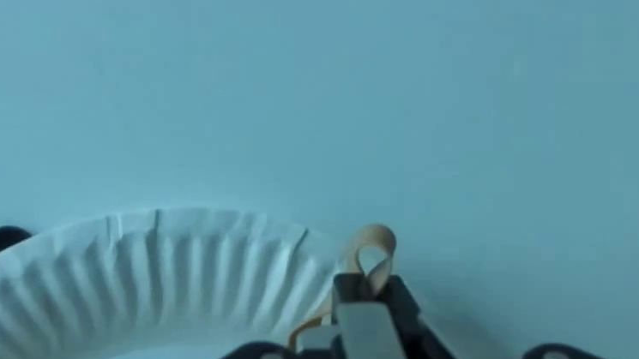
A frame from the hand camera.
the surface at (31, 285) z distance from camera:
7.5 in
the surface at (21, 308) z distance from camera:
7.5 in
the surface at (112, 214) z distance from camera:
7.8 in
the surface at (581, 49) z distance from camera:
9.0 in
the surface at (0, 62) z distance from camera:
7.9 in
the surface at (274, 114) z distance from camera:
8.3 in
